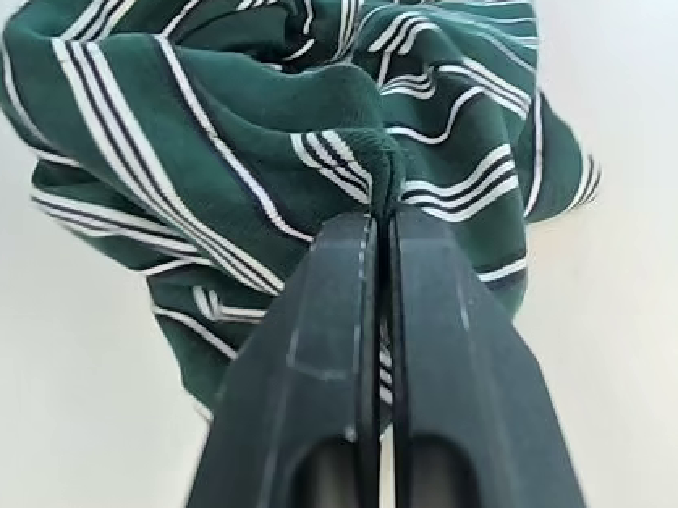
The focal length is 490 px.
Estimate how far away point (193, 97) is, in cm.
12.7
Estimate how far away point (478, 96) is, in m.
0.133
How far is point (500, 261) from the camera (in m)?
0.123
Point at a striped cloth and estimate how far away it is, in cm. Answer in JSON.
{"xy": [164, 146], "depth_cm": 12.3}
